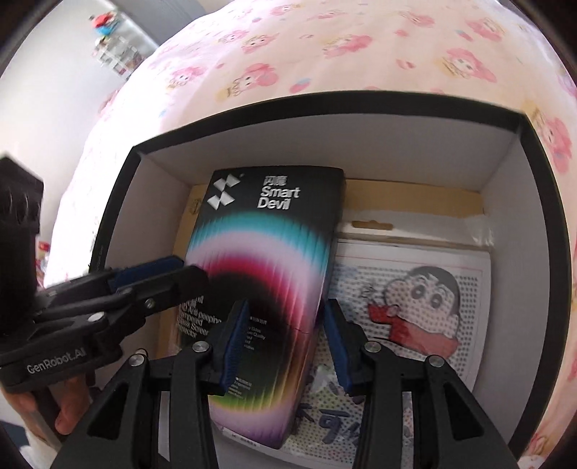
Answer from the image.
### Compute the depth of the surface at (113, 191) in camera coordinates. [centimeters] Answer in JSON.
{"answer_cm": 14.6}

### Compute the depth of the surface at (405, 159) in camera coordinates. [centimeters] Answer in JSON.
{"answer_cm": 11.4}

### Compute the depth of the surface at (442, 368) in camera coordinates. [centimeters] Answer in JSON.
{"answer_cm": 5.6}

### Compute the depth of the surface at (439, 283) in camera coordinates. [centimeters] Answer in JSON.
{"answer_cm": 10.1}

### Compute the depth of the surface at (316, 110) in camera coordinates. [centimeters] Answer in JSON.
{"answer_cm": 9.6}

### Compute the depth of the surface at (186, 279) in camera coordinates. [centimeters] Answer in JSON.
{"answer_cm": 11.5}

